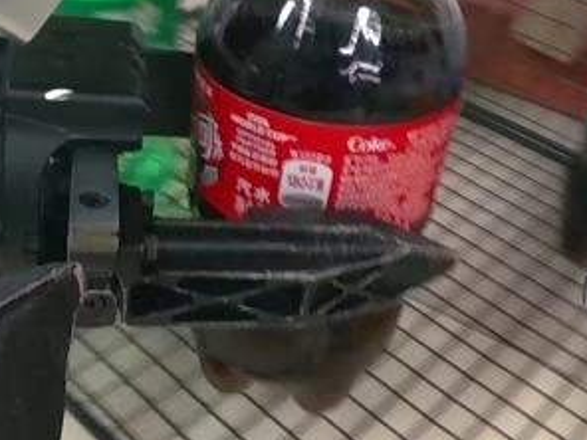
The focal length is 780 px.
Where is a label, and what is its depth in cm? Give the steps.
Location: (260, 155)
Edges: (195, 139), (439, 171)
Size in the image = sqrt((439 - 195)^2 + (171 - 139)^2) = 246 px
Real size ≈ 5.9 cm
Distance = focal length * real size / size in the image = 780 * 5.9 / 246 = 18.7 cm
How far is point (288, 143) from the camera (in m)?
0.171
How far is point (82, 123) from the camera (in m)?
0.157
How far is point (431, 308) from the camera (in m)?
0.291
